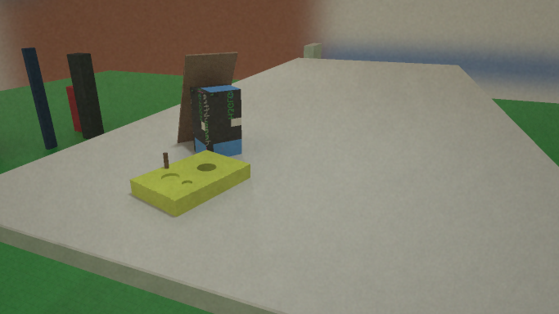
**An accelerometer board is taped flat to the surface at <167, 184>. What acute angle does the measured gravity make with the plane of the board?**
Approximately 84°

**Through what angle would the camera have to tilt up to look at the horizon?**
Approximately 22°

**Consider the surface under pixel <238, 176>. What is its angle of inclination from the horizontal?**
Approximately 90°

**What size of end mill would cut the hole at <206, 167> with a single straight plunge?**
Approximately 3.1 centimeters

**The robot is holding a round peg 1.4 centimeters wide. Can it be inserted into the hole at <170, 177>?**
Yes

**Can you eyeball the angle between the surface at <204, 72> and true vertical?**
Approximately 25°

